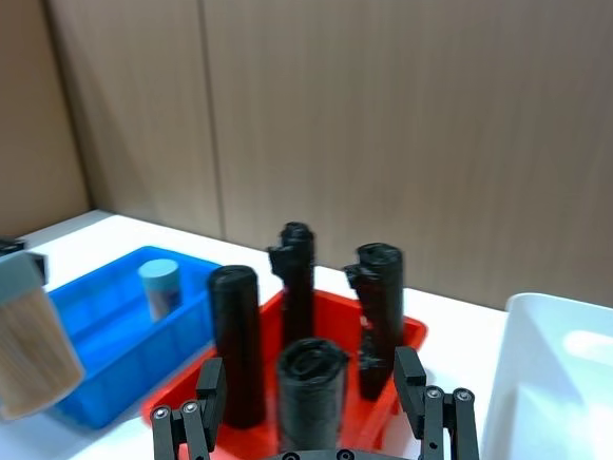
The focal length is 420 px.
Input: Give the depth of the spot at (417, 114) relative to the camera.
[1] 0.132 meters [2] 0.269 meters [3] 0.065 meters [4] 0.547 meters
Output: 4
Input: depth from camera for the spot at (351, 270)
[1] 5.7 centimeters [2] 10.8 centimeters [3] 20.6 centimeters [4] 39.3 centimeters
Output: 4
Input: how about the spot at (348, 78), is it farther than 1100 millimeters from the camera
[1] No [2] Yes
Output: 1
